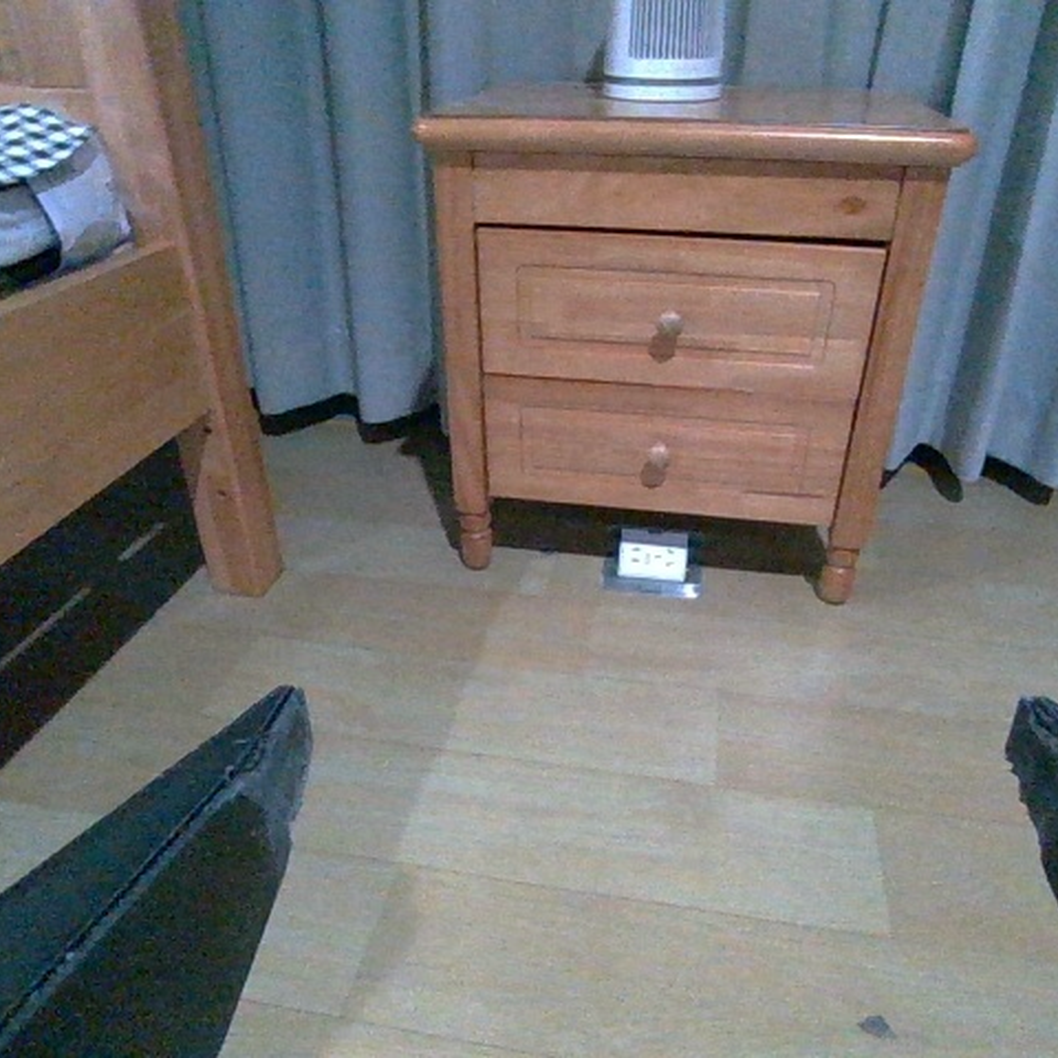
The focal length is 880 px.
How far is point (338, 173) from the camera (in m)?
1.101
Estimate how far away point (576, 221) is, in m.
0.806
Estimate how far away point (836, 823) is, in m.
0.732
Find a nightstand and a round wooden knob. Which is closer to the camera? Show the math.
Nightstand: at (682, 285), depth: about 83.2 cm
Round wooden knob: at (657, 461), depth: about 93.1 cm
Depths: 83.2 < 93.1
Answer: nightstand
